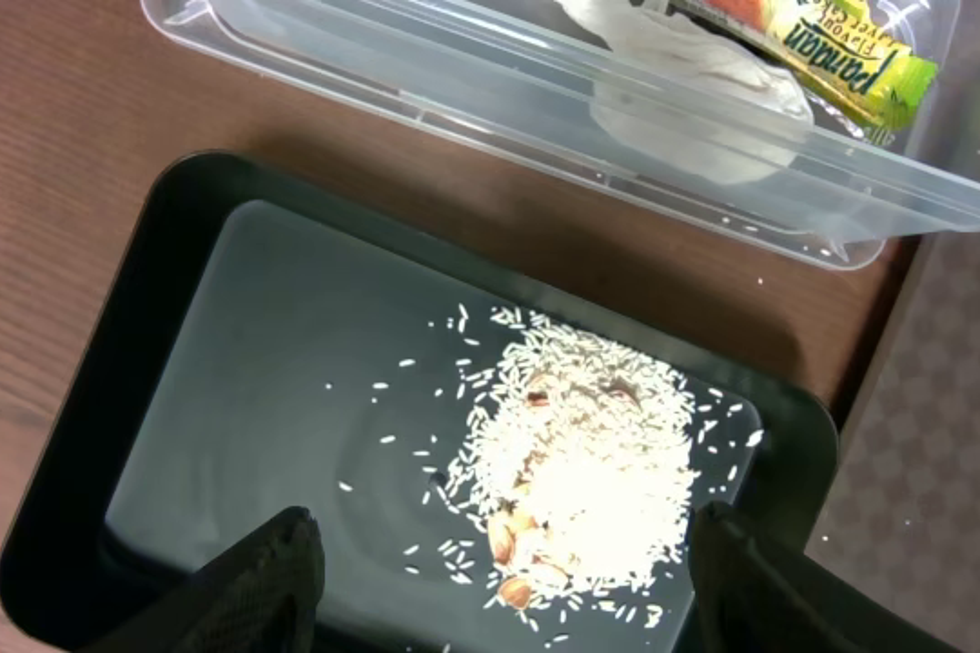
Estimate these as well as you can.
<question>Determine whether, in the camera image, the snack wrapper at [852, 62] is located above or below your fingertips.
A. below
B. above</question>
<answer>B</answer>
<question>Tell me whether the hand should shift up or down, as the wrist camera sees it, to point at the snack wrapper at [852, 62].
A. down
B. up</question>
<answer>B</answer>
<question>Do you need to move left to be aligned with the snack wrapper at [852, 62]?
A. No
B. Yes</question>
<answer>A</answer>
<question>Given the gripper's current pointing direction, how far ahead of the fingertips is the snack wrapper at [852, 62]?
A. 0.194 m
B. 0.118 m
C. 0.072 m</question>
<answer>A</answer>
